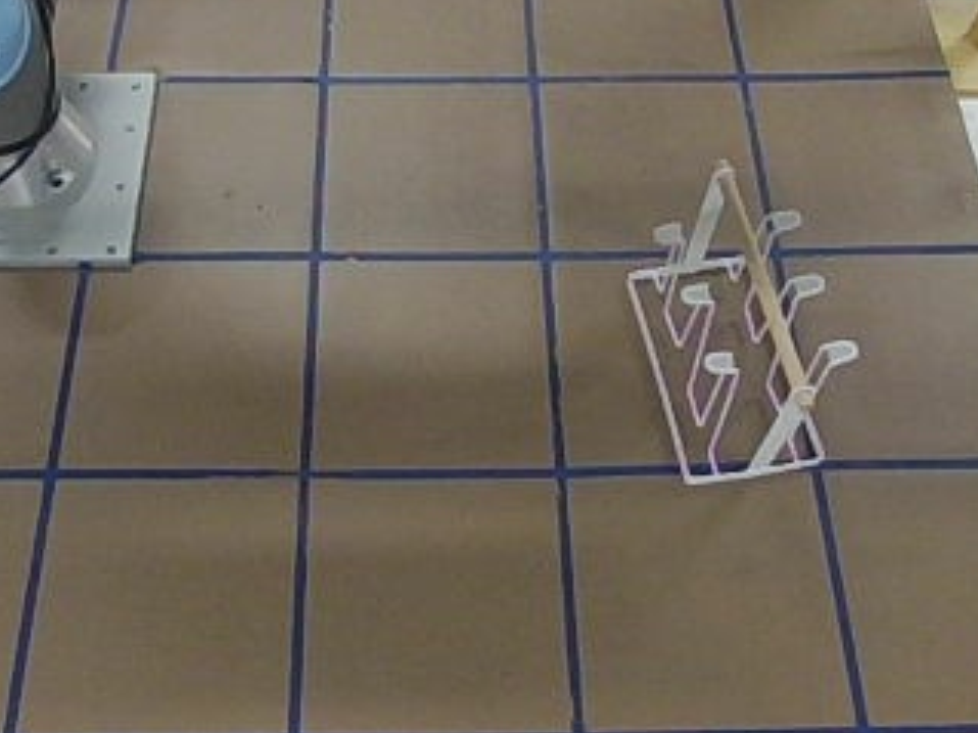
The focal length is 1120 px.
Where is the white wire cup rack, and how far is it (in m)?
(718, 308), 1.145 m
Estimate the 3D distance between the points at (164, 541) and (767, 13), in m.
0.918
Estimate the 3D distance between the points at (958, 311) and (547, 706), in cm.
58.3
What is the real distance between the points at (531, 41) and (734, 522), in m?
0.606
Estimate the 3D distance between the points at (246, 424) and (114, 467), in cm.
12.9
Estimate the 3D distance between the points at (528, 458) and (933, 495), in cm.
37.6
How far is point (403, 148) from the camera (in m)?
1.252
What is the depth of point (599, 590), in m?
1.006
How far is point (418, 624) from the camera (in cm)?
99.5
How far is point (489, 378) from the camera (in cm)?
111.2
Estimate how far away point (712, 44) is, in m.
1.318
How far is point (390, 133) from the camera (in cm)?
126.3
